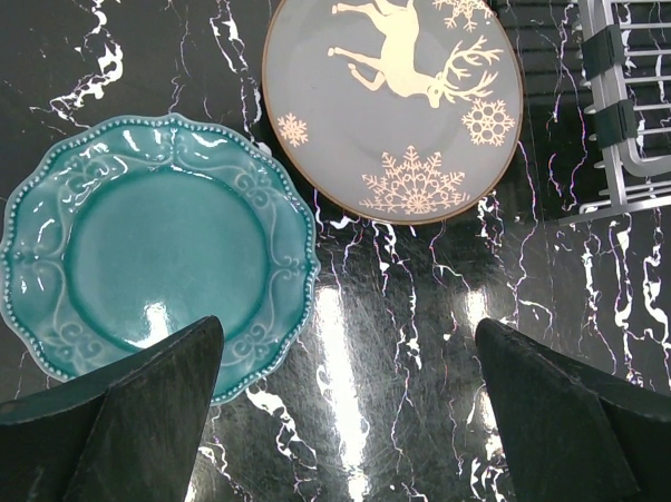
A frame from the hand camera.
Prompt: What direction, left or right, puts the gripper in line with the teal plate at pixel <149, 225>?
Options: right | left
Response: left

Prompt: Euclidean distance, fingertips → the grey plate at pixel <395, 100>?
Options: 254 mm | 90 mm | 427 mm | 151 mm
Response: 254 mm

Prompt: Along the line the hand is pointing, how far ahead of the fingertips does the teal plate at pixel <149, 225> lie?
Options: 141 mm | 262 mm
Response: 141 mm

